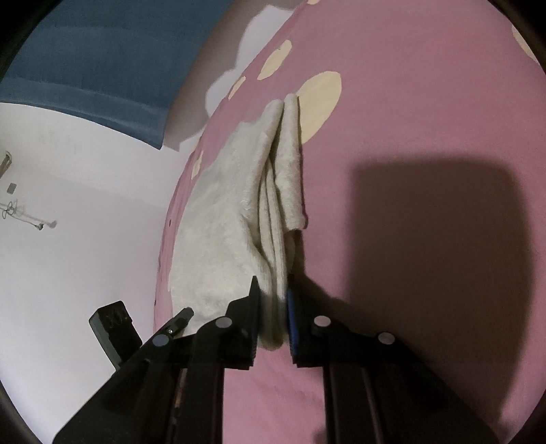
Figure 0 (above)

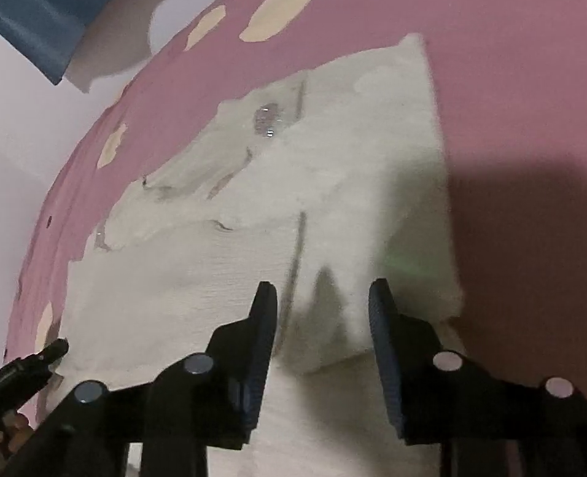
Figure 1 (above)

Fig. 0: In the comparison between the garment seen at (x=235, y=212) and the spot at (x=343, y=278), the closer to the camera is the spot at (x=343, y=278).
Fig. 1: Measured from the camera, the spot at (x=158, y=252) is 29cm away.
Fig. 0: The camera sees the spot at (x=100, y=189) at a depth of 91cm.
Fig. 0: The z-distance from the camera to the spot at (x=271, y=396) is 11cm.
